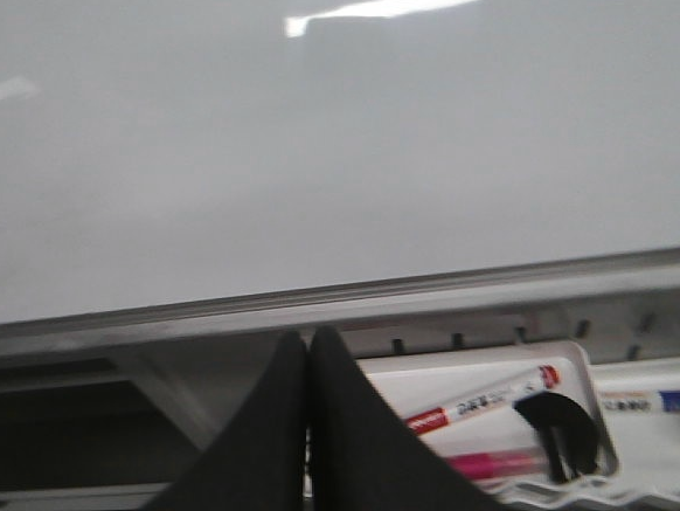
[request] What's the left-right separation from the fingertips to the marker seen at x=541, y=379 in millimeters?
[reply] 159mm to the right to line up with the marker seen at x=541, y=379.
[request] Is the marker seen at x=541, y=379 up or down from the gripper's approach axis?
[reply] For pointing at the marker seen at x=541, y=379, the required vertical shift in the gripper's own frame is down.
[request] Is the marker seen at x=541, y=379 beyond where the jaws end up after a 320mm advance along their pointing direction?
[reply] No.
